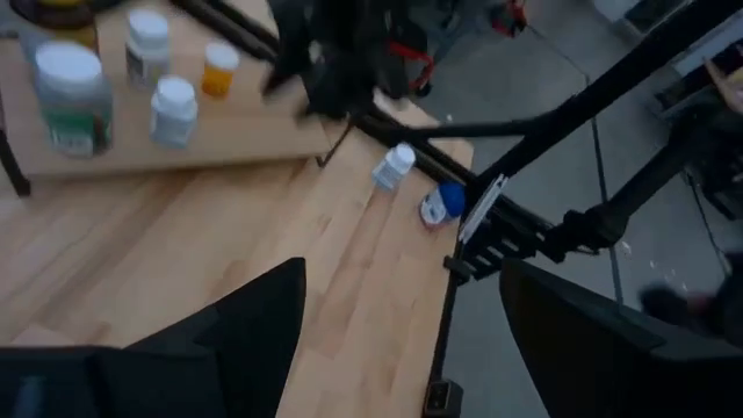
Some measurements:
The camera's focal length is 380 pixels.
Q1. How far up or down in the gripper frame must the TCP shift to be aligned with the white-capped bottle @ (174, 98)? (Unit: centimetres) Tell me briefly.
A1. Looks like 3.2 centimeters up.

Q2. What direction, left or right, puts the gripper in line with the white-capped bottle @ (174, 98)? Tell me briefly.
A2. Left.

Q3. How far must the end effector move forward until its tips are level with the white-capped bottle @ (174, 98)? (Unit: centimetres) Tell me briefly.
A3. 36.0 centimeters ahead.

